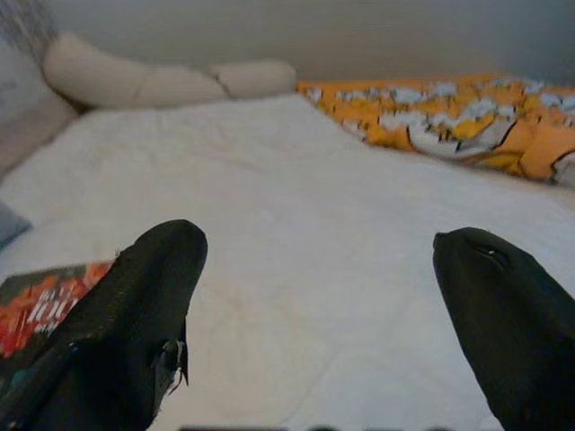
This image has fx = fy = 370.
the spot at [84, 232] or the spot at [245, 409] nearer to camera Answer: spot at [245, 409]
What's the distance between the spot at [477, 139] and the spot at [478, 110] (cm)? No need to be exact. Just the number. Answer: 38
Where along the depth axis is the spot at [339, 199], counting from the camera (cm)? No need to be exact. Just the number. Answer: 60
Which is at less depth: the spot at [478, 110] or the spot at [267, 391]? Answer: spot at [267, 391]
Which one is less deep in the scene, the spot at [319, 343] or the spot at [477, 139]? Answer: spot at [319, 343]
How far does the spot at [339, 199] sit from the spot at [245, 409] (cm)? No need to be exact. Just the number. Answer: 37
